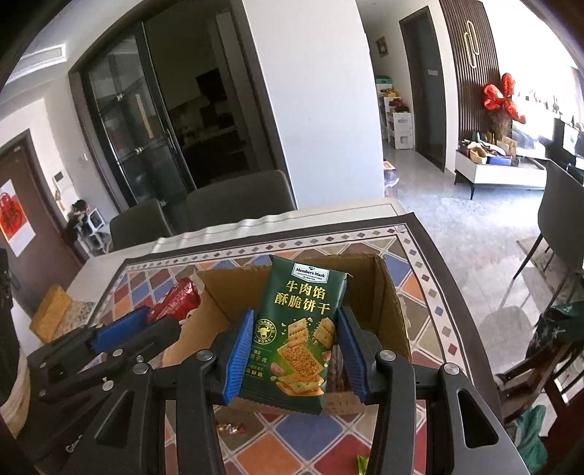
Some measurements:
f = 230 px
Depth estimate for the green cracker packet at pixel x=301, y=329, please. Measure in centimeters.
10.6
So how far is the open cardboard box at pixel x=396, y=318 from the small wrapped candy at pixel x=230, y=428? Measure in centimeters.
25.5
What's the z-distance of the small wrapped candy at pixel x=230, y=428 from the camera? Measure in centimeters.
22.6
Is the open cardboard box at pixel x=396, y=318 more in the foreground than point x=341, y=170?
Yes
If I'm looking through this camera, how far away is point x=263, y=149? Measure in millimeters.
1374
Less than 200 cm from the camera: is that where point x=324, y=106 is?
Yes
